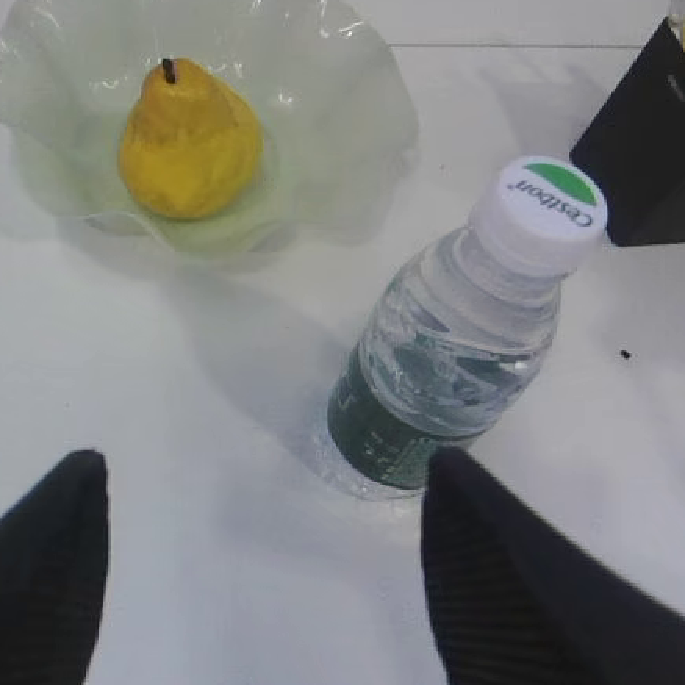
Would you say the black pen holder at column 667, row 158 or the yellow pear is closer to the gripper's fingertips?
Answer: The yellow pear
Which side of the image would the pale green plate at column 69, row 60 move toward on its way to the black pen holder at column 667, row 158, the left or the right?
Answer: Right
Is the hand placed to the left of the bottle?
Answer: Yes
